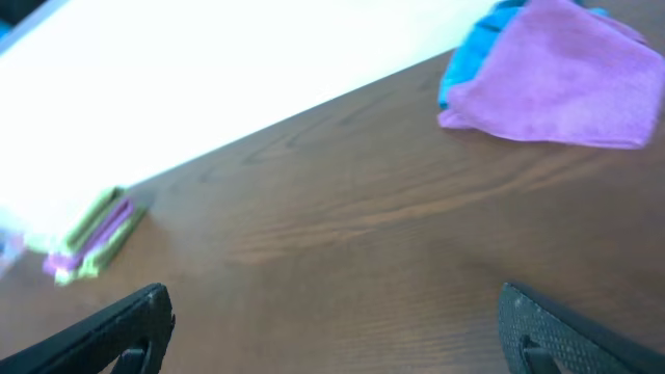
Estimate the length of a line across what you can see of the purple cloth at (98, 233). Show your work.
Actual span ≈ 19.4 cm
Edge pixels: (47, 272), (133, 208)
Span in pixels = √((133 − 47)² + (272 − 208)²) = 107 px
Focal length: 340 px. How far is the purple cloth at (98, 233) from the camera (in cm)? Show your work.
Distance from the camera = focal length × actual span ÷ span in pixels = 340 × 19.4 ÷ 107 = 61.6 cm
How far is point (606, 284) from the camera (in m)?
0.22
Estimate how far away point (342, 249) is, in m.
0.35
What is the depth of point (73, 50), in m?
0.64
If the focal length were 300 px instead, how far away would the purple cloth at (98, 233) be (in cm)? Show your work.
Distance from the camera = focal length × actual span ÷ span in pixels = 300 × 19.4 ÷ 107 = 54.4 cm
